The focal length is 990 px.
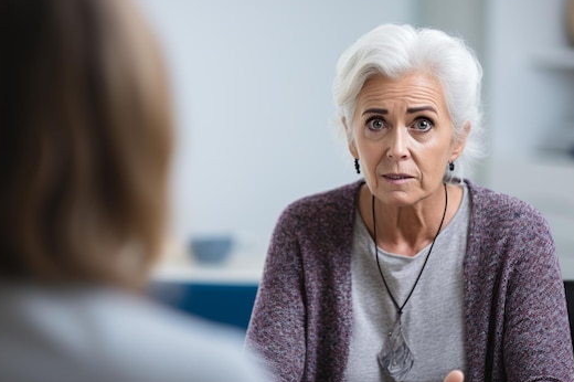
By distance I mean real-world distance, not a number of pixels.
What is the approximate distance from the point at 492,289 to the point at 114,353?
1.13 m

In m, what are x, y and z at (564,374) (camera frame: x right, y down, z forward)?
(0.48, 0.32, 1.71)

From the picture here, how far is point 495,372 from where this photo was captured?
1.78 meters

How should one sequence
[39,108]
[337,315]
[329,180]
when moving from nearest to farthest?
[39,108]
[337,315]
[329,180]

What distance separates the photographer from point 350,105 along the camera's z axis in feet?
6.22

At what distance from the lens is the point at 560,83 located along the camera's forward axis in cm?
358

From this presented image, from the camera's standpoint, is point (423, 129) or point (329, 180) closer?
point (423, 129)

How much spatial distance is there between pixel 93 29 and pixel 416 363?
115cm

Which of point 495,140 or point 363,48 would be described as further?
point 495,140

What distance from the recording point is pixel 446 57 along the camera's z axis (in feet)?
6.09

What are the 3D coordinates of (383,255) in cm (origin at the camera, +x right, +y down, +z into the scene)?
(18, 12, 189)

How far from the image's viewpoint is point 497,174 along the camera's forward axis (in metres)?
3.49

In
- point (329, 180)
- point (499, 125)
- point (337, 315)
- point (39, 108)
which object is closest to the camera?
point (39, 108)

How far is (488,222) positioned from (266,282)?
43cm

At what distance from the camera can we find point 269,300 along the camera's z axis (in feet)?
6.05

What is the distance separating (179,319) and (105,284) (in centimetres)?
7

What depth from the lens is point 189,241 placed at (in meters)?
2.96

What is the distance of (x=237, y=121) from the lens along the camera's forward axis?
3880 millimetres

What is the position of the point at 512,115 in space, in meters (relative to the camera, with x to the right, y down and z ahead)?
(0.80, -0.27, 3.50)

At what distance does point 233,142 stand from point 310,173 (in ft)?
1.33

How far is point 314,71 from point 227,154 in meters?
0.53

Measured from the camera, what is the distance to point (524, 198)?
339 cm

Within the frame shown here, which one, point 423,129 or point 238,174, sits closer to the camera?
point 423,129
